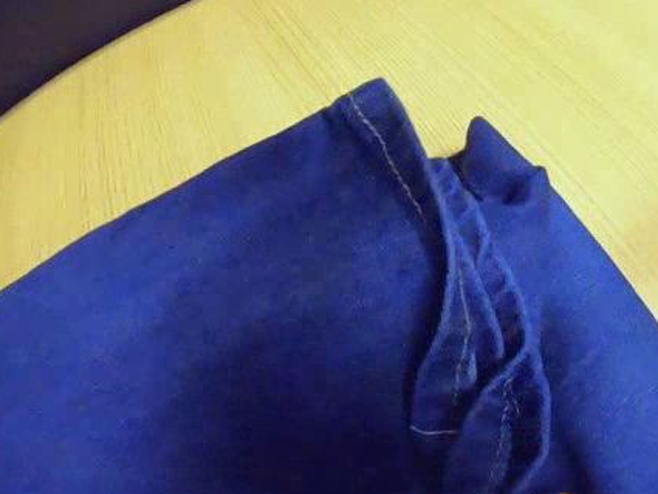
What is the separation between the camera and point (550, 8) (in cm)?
23.5

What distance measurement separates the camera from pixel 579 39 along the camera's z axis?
0.218 meters

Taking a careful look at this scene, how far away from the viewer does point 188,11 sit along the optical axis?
309 millimetres

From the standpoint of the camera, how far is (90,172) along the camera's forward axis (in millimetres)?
253

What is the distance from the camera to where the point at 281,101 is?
0.237 meters

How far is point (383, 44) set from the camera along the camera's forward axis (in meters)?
0.242

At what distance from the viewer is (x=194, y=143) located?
23.8cm

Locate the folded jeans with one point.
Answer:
(206,344)

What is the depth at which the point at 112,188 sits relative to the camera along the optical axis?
0.792 feet
